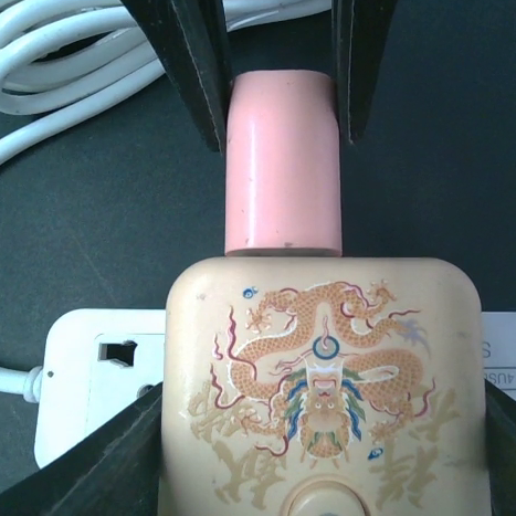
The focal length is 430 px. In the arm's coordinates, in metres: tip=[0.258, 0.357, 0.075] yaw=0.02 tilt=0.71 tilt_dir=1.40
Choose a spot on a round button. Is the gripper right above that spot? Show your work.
Round button: pixel (329, 498)
Where the gripper would land: (321, 402)
Offset right in the image ~ -0.003 m
Offset up in the image ~ -0.012 m
Image right, in the arm's axes = (cos(yaw), sin(yaw)) = (cos(0.02), sin(0.02)) = (1.000, 0.020)
Image up, in the arm's axes = (-sin(yaw), cos(yaw)) = (-0.020, 1.000)
Move = offset right * image right + offset up * image up = -0.003 * (1.000, 0.020) + (-0.012) * (-0.020, 1.000) = (-0.003, -0.012) m
New position = tip + move = (0.258, 0.357) + (-0.003, -0.012) = (0.255, 0.345) m
Length of the move = sqrt((-0.003)**2 + (-0.012)**2) = 0.012 m
Lined up (within 0.02 m)? 0.012 < 0.02, so yes
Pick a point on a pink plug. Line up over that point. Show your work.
Pink plug: pixel (283, 179)
Where the gripper would land: (321, 402)
Offset right in the image ~ -0.010 m
Offset up in the image ~ 0.048 m
Image right, in the arm's axes = (cos(yaw), sin(yaw)) = (cos(0.02), sin(0.02)) = (1.000, 0.020)
Image up, in the arm's axes = (-sin(yaw), cos(yaw)) = (-0.020, 1.000)
Move = offset right * image right + offset up * image up = -0.010 * (1.000, 0.020) + 0.048 * (-0.020, 1.000) = (-0.011, 0.048) m
New position = tip + move = (0.258, 0.357) + (-0.011, 0.048) = (0.247, 0.405) m
Length of the move = sqrt((-0.011)**2 + 0.048**2) = 0.049 m
Lined up to begin with (within 0.02 m)? 0.049 >= 0.02, so no
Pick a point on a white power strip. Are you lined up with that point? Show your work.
White power strip: pixel (104, 358)
Where the gripper would land: (321, 402)
Offset right in the image ~ -0.060 m
Offset up in the image ~ 0.010 m
Image right, in the arm's axes = (cos(yaw), sin(yaw)) = (cos(0.02), sin(0.02)) = (1.000, 0.020)
Image up, in the arm's axes = (-sin(yaw), cos(yaw)) = (-0.020, 1.000)
Move = offset right * image right + offset up * image up = -0.060 * (1.000, 0.020) + 0.010 * (-0.020, 1.000) = (-0.060, 0.009) m
New position = tip + move = (0.258, 0.357) + (-0.060, 0.009) = (0.198, 0.366) m
Length of the move = sqrt((-0.060)**2 + 0.009**2) = 0.061 m
Lined up (within 0.02 m)? 0.061 >= 0.02, so no
